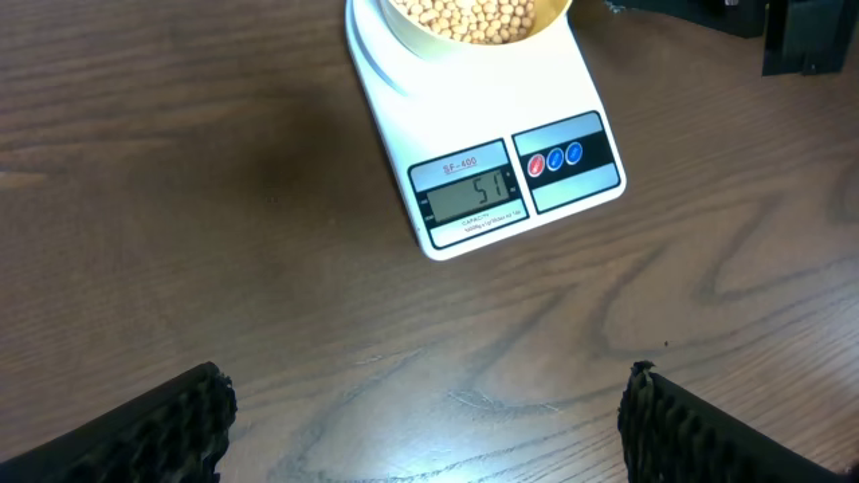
**My fingers vs the display seen at (478, 192): how far apart, left to right, in inches?**
right: 1.2 in

**Please tell me the depth of the bowl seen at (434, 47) as seen from the camera. Give it in inches.**
roughly 9.1 in

**How far off are the gripper fingertips from the scale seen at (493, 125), in inches?**
roughly 8.7 in

**Give the vertical distance between the gripper's pointing direction and the bowl in the hand-mounted camera view. Give it in inches.**
up: 2.5 in

**What's the camera's distance to the display seen at (478, 192), in inches?**
roughly 11.0 in

